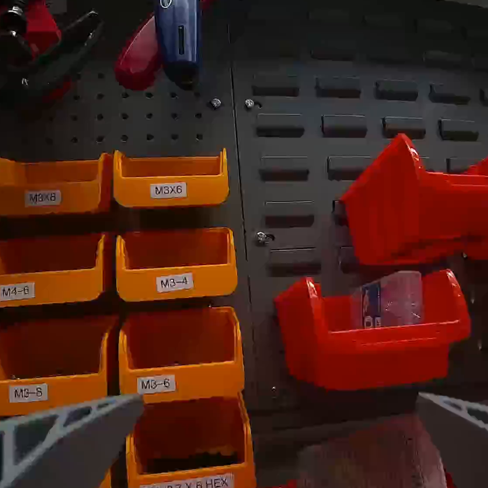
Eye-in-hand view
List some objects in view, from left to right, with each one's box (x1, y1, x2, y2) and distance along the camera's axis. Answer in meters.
orange plastic bin: [119, 307, 244, 402]; 0.391 m
red plastic bin: [275, 270, 471, 390]; 0.249 m

